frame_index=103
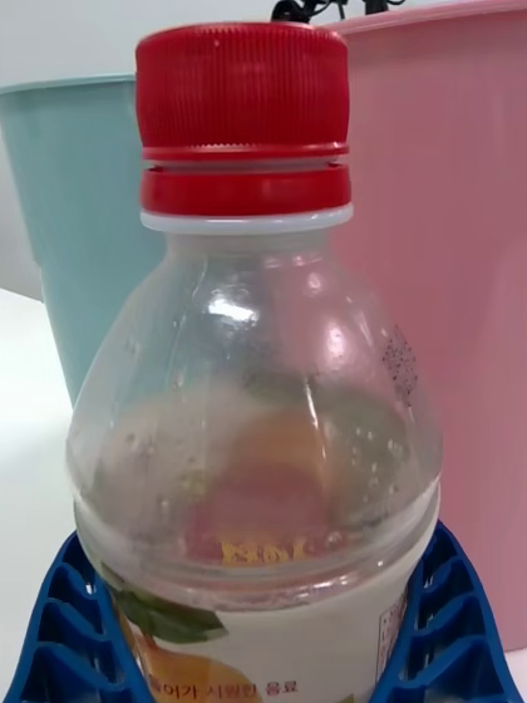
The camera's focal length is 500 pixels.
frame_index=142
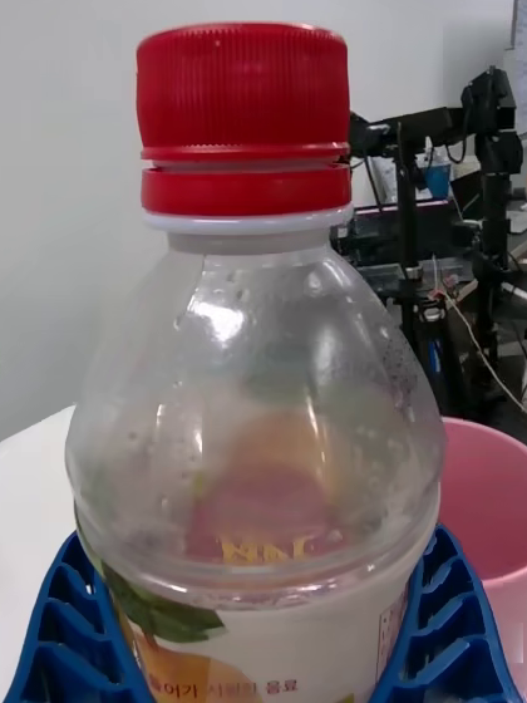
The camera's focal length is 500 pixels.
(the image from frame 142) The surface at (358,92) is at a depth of 2.19 m.
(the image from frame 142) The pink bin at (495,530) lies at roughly 0.39 m from the camera.
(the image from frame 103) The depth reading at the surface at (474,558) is 0.17 m.
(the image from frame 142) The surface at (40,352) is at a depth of 1.43 m.
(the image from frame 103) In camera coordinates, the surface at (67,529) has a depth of 0.27 m.
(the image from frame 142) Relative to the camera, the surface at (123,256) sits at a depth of 1.55 m.
